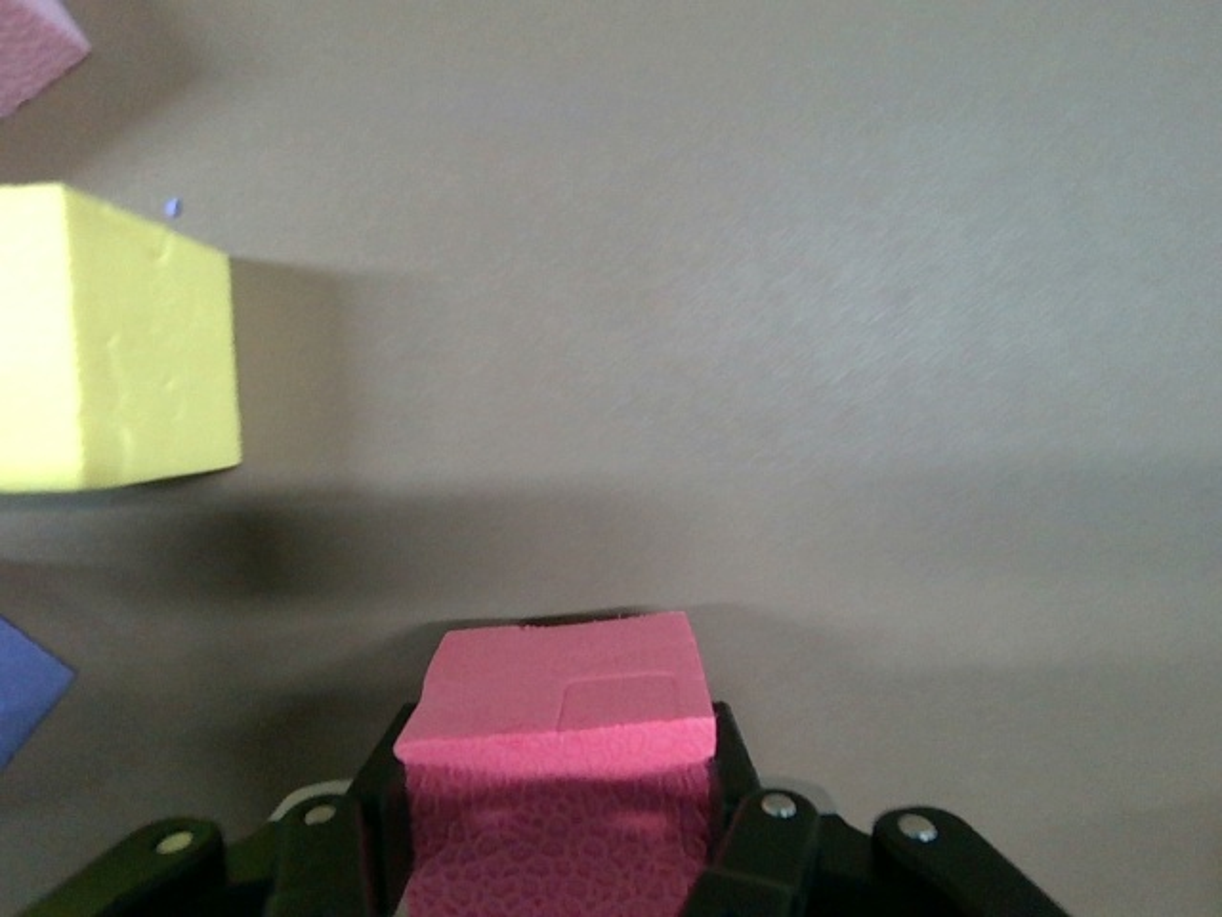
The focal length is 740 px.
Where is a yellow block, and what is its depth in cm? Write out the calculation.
Position in the image: (117, 310)
Opposite edges: (120, 211), (120, 484)
Apparent size = 484 − 211 = 273 px
Real size ≈ 5.8 cm
Distance = focal length × real size / apparent size = 740 × 5.8 / 273 = 15.7 cm
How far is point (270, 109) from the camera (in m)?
0.202
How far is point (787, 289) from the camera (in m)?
0.204
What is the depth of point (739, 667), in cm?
21.0
